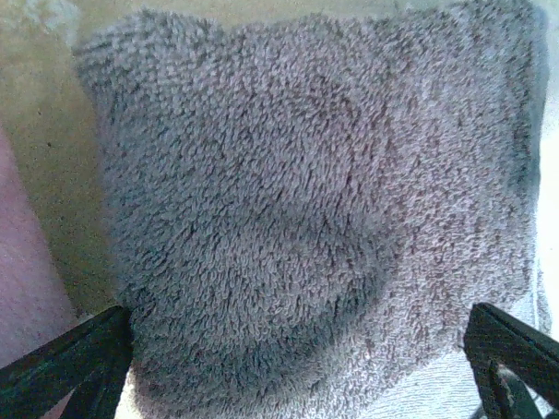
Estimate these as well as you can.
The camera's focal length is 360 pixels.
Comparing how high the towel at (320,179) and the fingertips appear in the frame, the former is higher.
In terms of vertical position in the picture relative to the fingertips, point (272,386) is further down.
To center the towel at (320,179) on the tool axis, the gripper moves 6 mm right and 31 mm up.
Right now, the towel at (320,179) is 41 mm from the gripper tips.
